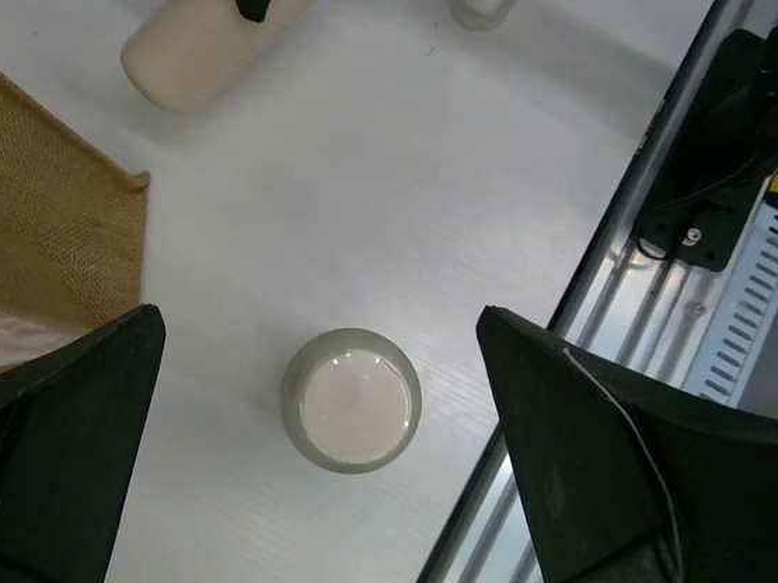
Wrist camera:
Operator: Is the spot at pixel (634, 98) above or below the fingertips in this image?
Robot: above
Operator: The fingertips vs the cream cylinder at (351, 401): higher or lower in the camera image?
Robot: higher
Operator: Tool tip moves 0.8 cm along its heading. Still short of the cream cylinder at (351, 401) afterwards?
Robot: yep
